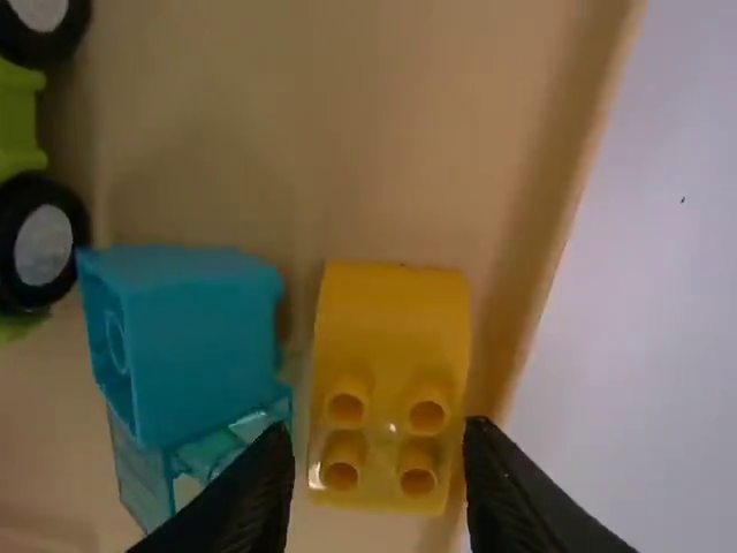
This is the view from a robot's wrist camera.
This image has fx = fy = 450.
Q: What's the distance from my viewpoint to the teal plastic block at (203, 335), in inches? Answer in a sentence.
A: The teal plastic block at (203, 335) appears at a camera distance of 3.4 inches.
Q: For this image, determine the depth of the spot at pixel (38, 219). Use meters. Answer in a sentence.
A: The distance between the lens and the spot at pixel (38, 219) is 0.088 meters.
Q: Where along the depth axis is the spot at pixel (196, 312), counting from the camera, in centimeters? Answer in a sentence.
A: Measured from the camera, the spot at pixel (196, 312) is 8.5 centimeters away.
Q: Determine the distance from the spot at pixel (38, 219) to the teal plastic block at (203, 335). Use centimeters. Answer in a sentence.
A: The teal plastic block at (203, 335) lies at a distance from the spot at pixel (38, 219) of about 4.1 centimeters.
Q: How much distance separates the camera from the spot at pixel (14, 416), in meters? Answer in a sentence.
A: The spot at pixel (14, 416) has a depth from the camera of 0.125 meters.
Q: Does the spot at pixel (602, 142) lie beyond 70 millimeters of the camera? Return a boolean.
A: True
